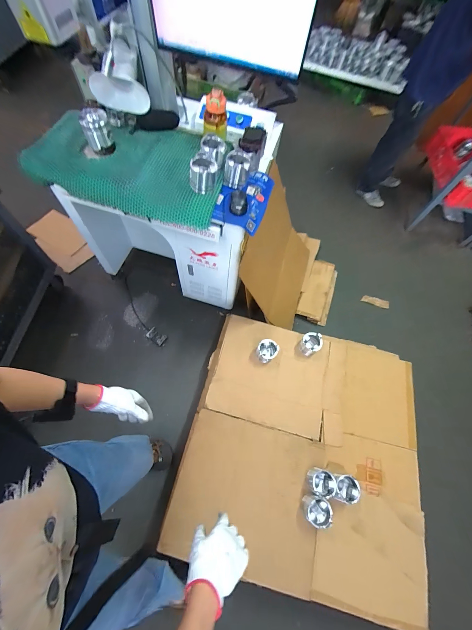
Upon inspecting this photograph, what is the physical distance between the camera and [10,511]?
215 mm

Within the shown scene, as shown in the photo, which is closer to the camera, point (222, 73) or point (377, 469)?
point (377, 469)

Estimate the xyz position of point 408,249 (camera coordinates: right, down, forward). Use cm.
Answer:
(141.5, -53.6, 207.1)

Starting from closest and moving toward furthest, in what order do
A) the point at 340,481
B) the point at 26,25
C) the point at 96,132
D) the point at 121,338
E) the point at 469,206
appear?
the point at 26,25, the point at 96,132, the point at 340,481, the point at 121,338, the point at 469,206

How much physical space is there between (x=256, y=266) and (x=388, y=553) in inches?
50.71

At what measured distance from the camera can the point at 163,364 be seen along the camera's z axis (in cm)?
143.1

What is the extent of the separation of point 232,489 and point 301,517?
0.285 metres

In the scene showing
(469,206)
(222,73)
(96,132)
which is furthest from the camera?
(222,73)

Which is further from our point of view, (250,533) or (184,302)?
(184,302)

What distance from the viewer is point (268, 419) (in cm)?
114.4

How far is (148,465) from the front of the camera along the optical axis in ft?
2.832

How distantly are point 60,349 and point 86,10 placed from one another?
1389 millimetres

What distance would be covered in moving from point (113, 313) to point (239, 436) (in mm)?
1014

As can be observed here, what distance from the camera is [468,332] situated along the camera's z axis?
69.70 inches

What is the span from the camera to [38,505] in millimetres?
234

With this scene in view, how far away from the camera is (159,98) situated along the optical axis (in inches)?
43.36

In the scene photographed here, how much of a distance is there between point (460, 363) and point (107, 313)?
7.813 ft

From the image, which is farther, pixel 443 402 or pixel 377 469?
pixel 443 402

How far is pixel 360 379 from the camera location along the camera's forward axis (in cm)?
124.8

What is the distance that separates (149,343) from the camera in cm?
146.4

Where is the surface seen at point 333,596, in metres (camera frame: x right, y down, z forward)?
(0.353, 1.017, 0.913)

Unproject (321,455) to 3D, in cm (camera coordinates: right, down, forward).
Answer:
(36.6, 60.4, 108.7)

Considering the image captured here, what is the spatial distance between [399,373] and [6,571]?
146.2 cm
